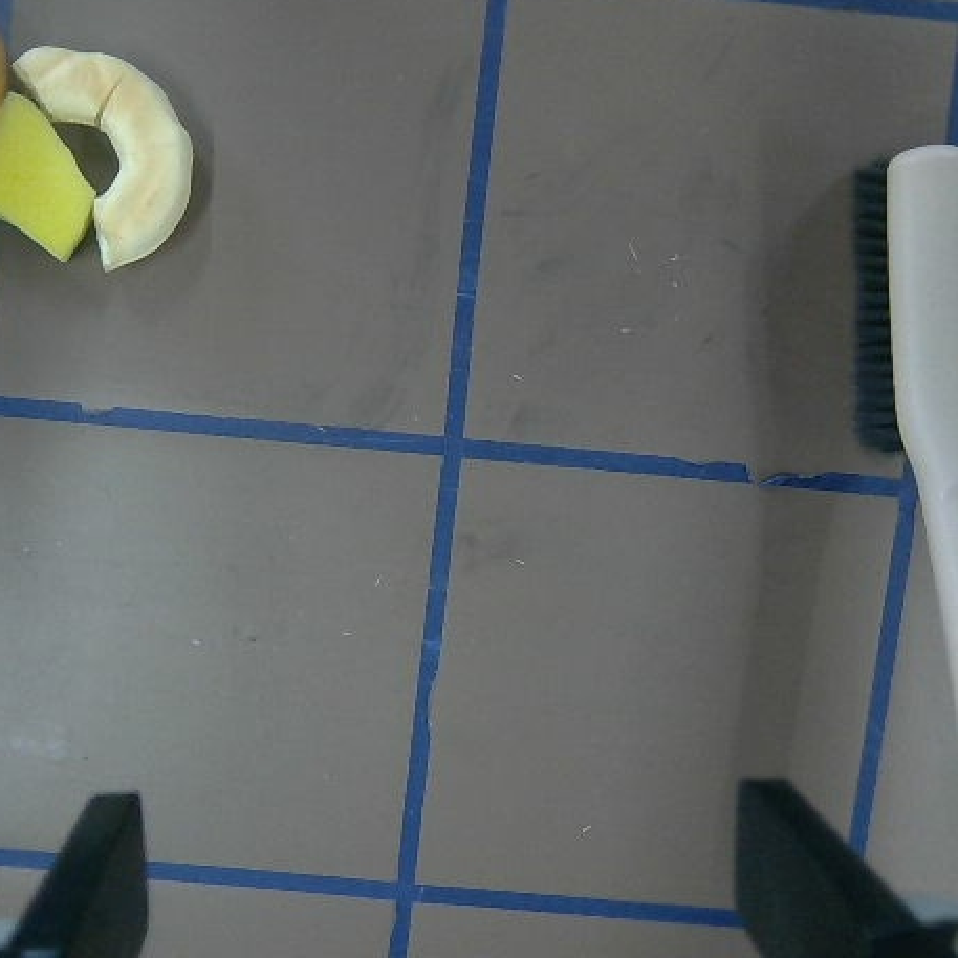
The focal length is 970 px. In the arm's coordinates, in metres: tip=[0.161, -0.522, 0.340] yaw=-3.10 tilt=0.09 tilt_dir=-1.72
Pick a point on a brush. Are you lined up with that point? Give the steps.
Brush: pixel (942, 432)
Going straight down, the gripper lands at: (379, 558)
Gap right in the image ≈ 0.254 m
Gap up in the image ≈ 0.059 m
Image right, in the arm's axes = (cos(yaw), sin(yaw)) = (cos(-3.10), sin(-3.10)) = (-0.999, -0.042)
Image up, in the arm's axes = (-sin(yaw), cos(yaw)) = (0.042, -0.999)
Move = gap right × image right + gap up × image up = 0.254 × (-0.999, -0.042) + 0.059 × (0.042, -0.999) = (-0.251, -0.070) m
Target = tip + move = (0.161, -0.522) + (-0.251, -0.070) = (-0.090, -0.592) m
Distance to move = √((-0.251)² + (-0.070)²) = 0.261 m
Lined up (within 0.02 m)? 0.261 ≥ 0.02, so no
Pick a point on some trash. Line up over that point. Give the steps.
Trash: pixel (19, 151)
Going straight down, the gripper lands at: (379, 558)
Gap right in the image ≈ -0.165 m
Gap up in the image ≈ 0.200 m
Image right, in the arm's axes = (cos(yaw), sin(yaw)) = (cos(-3.10), sin(-3.10)) = (-0.999, -0.042)
Image up, in the arm's axes = (-sin(yaw), cos(yaw)) = (0.042, -0.999)
Move = gap right × image right + gap up × image up = -0.165 × (-0.999, -0.042) + 0.200 × (0.042, -0.999) = (0.173, -0.193) m
Target = tip + move = (0.161, -0.522) + (0.173, -0.193) = (0.334, -0.715) m
Distance to move = √(0.173² + (-0.193)²) = 0.259 m
Lined up before the move (within 0.02 m)? 0.259 ≥ 0.02, so no
